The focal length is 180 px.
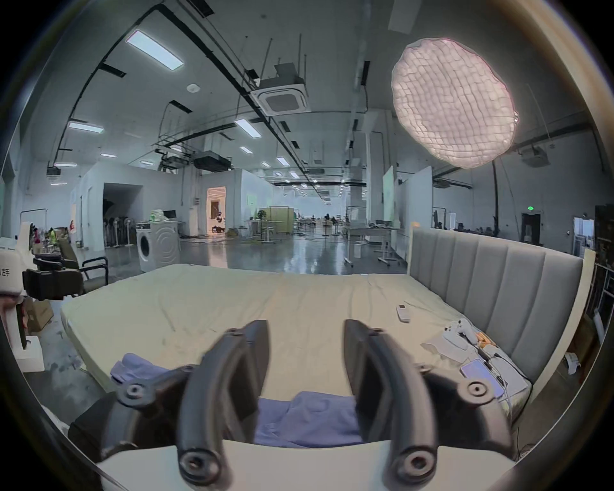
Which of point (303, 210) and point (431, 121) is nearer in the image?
point (431, 121)

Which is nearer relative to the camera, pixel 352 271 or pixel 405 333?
pixel 405 333

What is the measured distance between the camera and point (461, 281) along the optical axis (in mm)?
603

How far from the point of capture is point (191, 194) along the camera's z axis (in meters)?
6.708

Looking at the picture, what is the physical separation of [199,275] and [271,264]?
240.1 cm

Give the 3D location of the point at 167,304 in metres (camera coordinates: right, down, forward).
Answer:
(-0.656, 0.276, 0.660)

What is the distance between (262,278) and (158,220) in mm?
2424

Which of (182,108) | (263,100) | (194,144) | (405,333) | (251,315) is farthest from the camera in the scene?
(194,144)

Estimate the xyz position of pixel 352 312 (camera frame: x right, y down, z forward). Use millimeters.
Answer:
(193, 283, 722)

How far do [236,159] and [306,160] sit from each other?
3275 mm

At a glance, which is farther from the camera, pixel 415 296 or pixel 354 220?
pixel 354 220

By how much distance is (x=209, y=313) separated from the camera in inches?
25.57

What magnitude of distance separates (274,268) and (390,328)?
9.454 ft

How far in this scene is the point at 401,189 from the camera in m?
3.806

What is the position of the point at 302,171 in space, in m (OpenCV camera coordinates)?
(-0.199, -3.361, 7.752)

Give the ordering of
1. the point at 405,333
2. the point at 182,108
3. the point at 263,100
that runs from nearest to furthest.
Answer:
the point at 405,333 → the point at 263,100 → the point at 182,108

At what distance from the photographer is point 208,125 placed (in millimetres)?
5625

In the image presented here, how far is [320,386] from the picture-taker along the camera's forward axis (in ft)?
1.157

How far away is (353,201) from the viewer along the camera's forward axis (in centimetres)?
744.9

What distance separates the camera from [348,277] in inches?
46.96

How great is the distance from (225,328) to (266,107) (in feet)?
13.577

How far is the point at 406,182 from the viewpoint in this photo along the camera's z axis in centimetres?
337.8

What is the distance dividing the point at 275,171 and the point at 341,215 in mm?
3632
